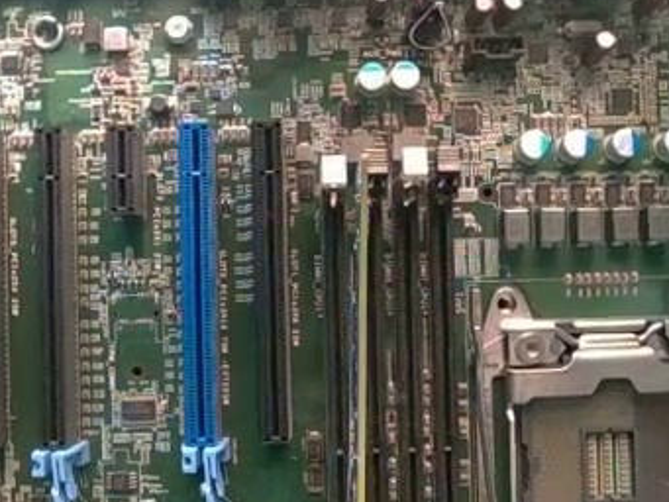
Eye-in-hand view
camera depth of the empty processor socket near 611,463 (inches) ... 8.7
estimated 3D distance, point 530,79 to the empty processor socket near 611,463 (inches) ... 4.5
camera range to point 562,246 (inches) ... 8.9
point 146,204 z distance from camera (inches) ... 8.8
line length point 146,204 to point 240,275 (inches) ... 1.3
